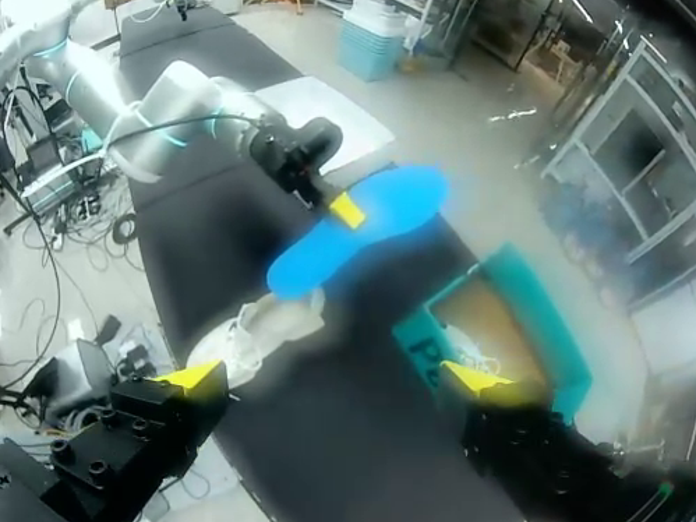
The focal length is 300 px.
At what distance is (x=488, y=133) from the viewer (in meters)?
2.439

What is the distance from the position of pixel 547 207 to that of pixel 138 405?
262.5cm

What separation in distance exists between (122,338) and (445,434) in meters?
1.331

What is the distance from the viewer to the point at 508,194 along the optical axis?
2.078 metres

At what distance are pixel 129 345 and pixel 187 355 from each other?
804 millimetres

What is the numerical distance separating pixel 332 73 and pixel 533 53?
16.155ft

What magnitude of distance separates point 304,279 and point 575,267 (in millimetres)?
2489

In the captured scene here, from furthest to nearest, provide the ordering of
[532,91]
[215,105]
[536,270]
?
[532,91] → [536,270] → [215,105]

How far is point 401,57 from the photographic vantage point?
2.578 m

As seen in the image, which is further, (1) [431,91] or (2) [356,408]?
(1) [431,91]

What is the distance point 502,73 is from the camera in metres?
3.497

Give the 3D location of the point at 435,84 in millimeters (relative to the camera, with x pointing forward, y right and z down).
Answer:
(2670, 966, -1897)

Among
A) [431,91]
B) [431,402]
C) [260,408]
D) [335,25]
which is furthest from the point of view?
[335,25]

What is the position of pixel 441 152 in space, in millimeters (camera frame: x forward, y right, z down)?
(2117, 736, -842)

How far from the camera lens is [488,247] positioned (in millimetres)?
1788

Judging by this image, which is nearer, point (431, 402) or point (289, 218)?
point (431, 402)

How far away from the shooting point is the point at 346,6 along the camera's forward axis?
319.6 centimetres

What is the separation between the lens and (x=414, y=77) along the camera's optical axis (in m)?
2.652

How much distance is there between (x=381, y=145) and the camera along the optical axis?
689 mm

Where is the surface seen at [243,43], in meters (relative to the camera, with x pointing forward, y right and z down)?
(1.035, -0.477, -1.013)

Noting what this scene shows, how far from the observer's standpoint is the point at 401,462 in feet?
1.534

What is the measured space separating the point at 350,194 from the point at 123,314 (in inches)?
54.40

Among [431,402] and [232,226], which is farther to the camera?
[232,226]
